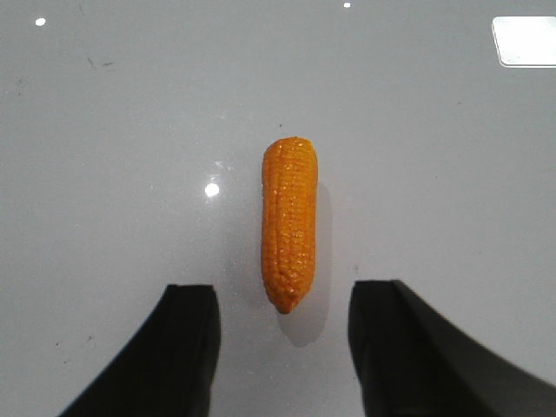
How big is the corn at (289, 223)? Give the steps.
Actual size ~ 13.2 cm
Opposite edges: (288, 312), (290, 137)
Apparent size = sqrt((290 - 288)**2 + (312 - 137)**2) = 175 px
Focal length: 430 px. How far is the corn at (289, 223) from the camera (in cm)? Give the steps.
Depth = focal length * actual size / apparent size = 430 * 13.2 / 175 = 32.4 cm
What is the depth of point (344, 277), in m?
0.320
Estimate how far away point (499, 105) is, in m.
0.388
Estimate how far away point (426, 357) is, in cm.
8.5
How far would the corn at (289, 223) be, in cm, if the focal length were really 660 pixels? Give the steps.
Depth = focal length * actual size / apparent size = 660 * 13.2 / 175 = 49.8 cm
